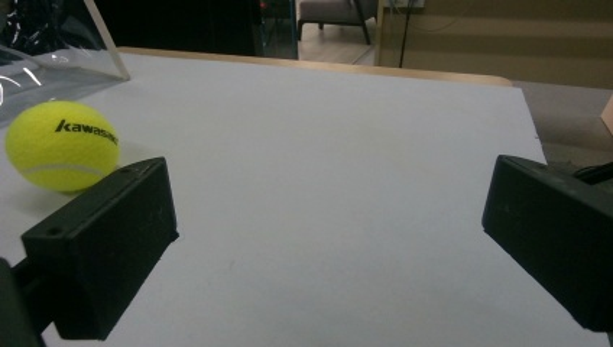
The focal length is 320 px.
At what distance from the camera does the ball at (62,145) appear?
20.7 cm.
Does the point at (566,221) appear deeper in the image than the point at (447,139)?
No.
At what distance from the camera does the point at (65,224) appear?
5.7 cm.
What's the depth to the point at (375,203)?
21.5 cm.
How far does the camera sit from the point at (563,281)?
6.7 cm.
